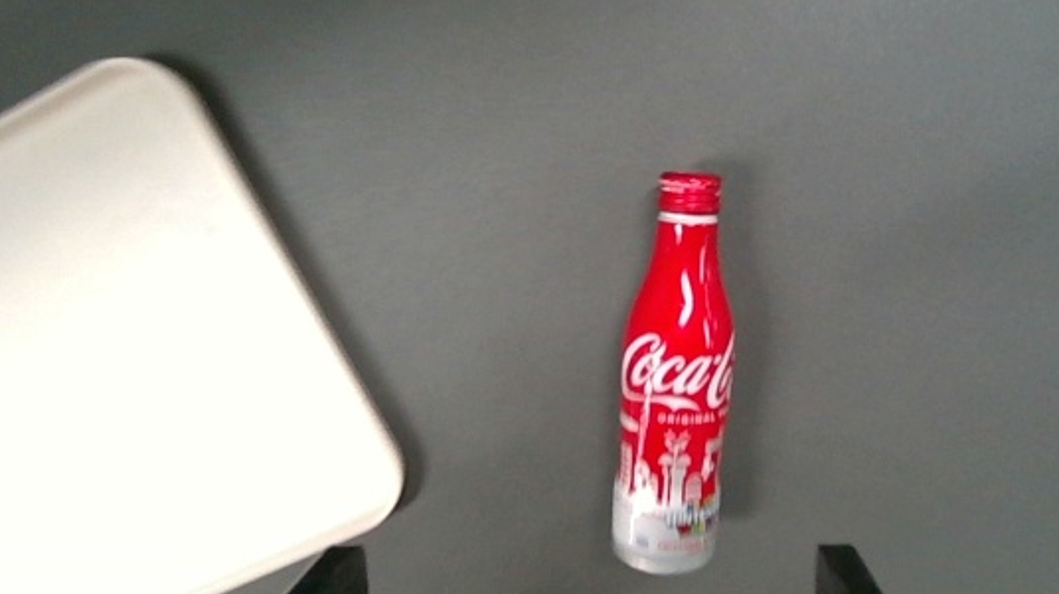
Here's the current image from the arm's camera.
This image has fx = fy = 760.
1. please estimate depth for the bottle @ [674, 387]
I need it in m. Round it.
0.33 metres.
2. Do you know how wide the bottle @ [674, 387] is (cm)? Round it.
5 centimetres.
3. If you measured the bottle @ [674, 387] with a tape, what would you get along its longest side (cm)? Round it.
18 centimetres.
